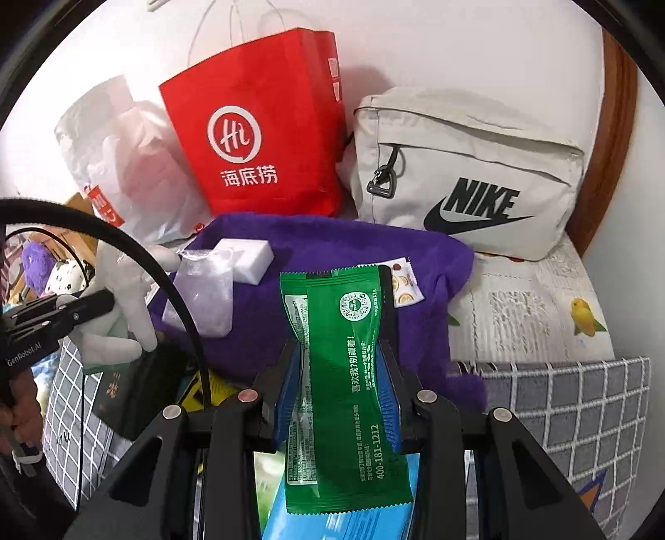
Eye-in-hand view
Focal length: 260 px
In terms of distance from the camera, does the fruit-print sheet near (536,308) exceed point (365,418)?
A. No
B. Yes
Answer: B
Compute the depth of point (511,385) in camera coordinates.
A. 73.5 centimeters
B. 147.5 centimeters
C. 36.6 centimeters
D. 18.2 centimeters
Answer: D
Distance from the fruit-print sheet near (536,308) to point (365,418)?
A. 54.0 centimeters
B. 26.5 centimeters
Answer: B
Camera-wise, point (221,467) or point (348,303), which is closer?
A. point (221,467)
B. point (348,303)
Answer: A
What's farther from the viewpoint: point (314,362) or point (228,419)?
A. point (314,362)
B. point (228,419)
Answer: A
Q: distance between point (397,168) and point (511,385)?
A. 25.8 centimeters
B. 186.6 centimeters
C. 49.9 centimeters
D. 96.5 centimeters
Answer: A
